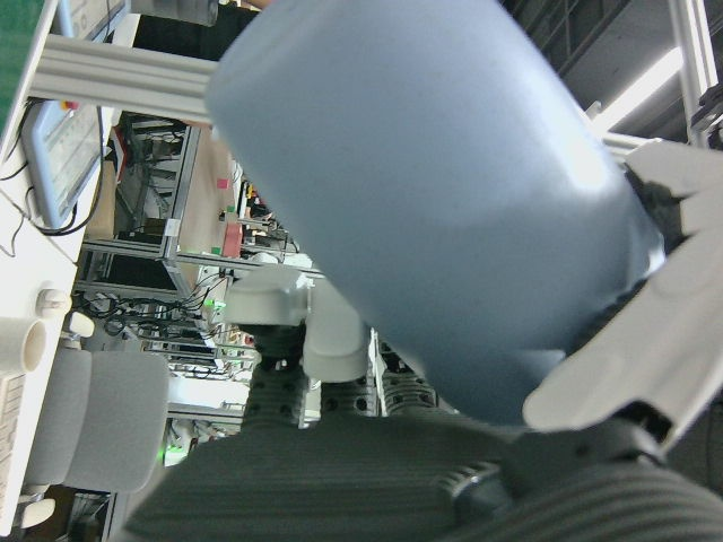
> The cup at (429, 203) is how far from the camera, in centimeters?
The depth is 10.9cm.
